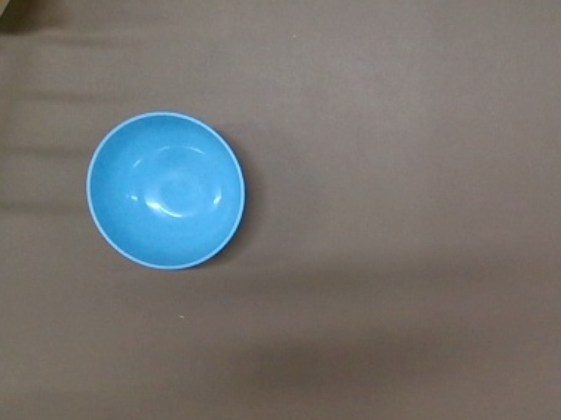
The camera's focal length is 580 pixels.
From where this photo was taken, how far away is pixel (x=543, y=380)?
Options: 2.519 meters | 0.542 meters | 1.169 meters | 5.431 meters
0.542 meters
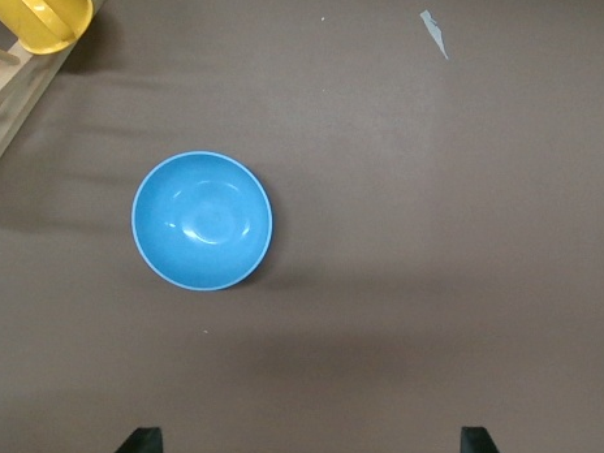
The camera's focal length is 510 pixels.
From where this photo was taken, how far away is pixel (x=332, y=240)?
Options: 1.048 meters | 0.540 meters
0.540 meters
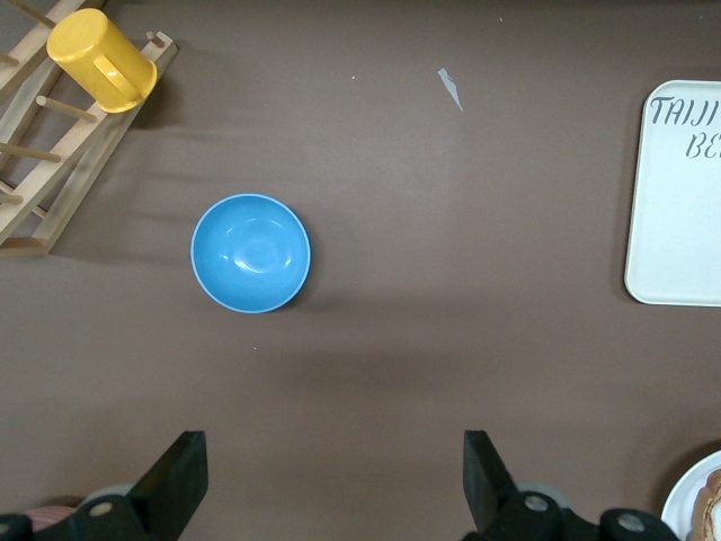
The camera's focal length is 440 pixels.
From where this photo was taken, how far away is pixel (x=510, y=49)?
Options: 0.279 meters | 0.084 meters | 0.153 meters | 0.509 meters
0.509 meters
